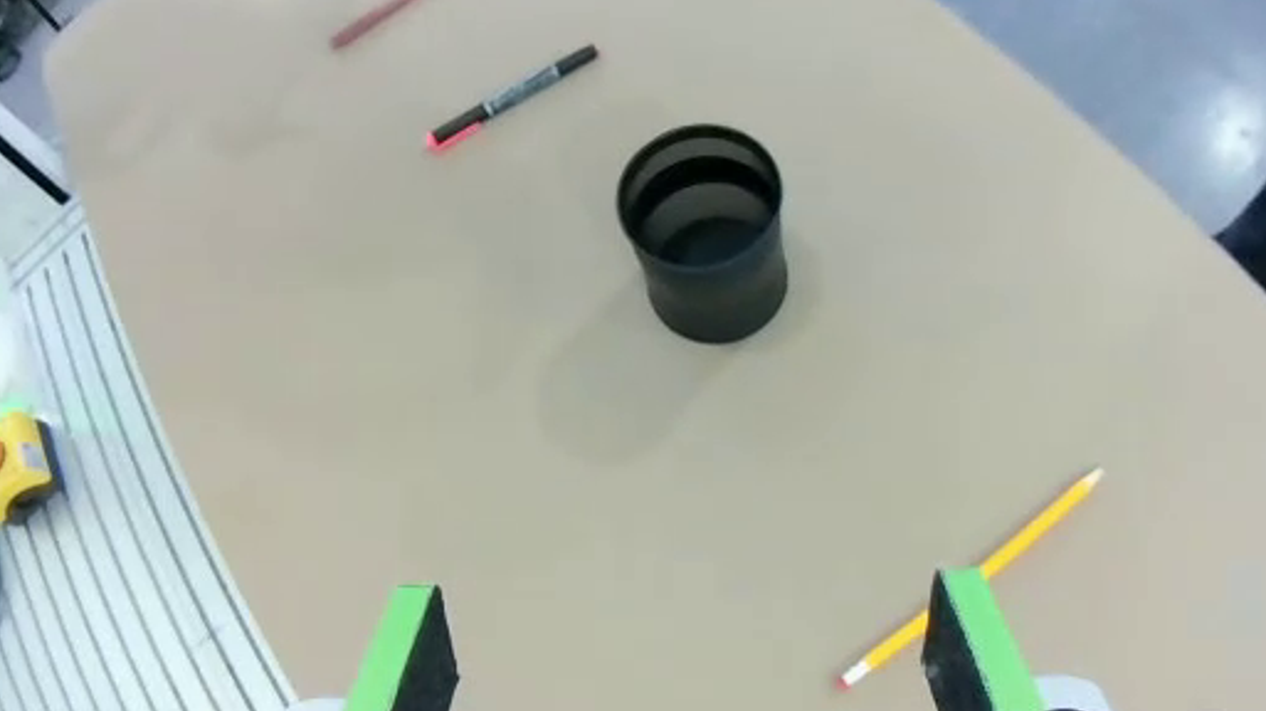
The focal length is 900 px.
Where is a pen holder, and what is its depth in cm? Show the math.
Pixel: (704, 186)
Edge pixels: (695, 127), (708, 341)
Size in pixels = sqrt((708 - 695)^2 + (341 - 127)^2) = 214 px
Real size: about 11.8 cm
Depth = focal length * real size / size in pixels = 900 * 11.8 / 214 = 49.6 cm
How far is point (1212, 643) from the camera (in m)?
0.406
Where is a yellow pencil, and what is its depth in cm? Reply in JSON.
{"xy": [1087, 482], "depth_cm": 44.4}
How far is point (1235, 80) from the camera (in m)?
1.572
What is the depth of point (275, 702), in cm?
59.8
